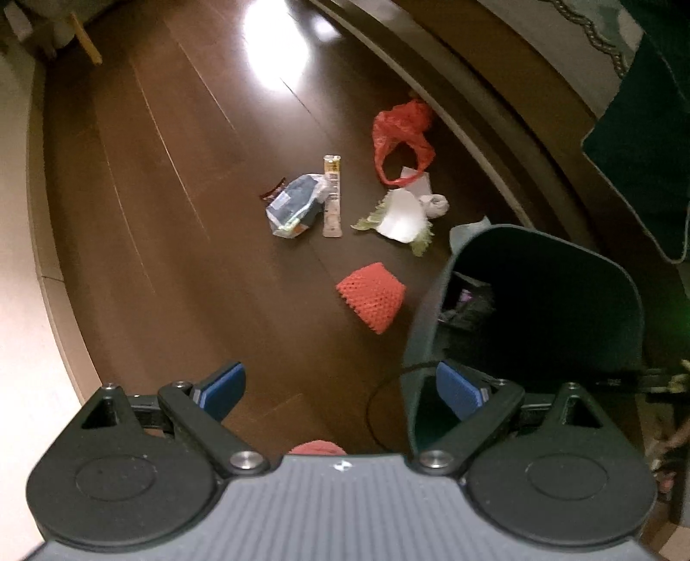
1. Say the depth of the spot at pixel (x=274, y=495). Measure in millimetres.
51 millimetres
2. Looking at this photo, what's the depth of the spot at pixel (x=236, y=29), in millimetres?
621 millimetres
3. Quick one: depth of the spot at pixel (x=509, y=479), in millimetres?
51 millimetres
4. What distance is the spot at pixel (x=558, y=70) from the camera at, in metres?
0.294 metres
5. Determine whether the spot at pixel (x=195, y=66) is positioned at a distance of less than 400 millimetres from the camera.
no
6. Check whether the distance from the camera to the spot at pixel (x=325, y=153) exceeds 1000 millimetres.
no
